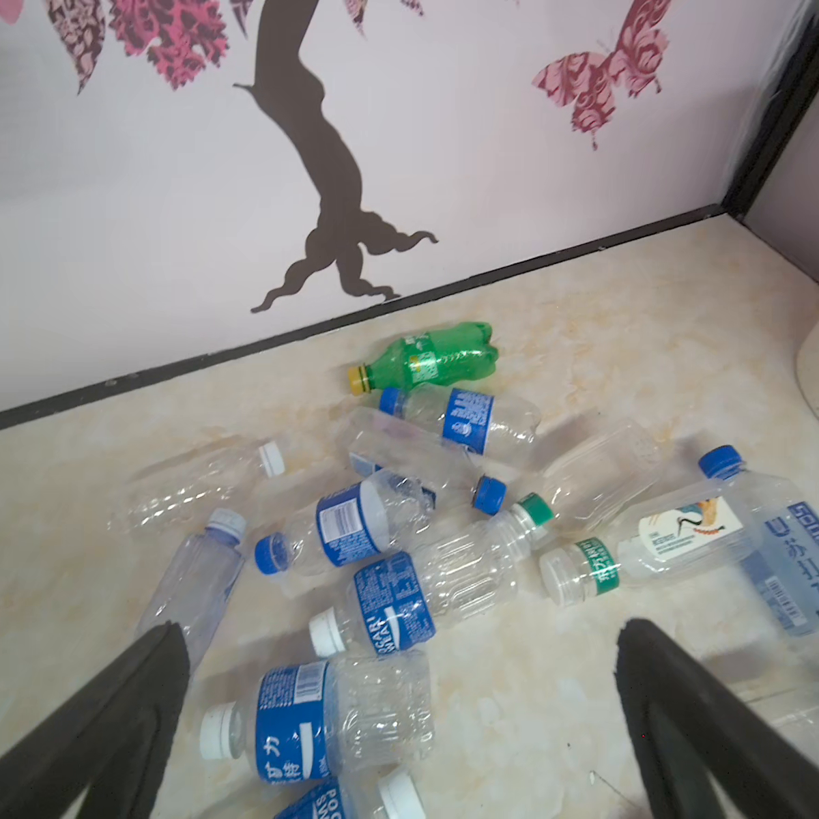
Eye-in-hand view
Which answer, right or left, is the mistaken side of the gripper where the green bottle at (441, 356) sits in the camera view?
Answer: left
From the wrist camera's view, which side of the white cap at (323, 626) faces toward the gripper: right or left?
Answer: right
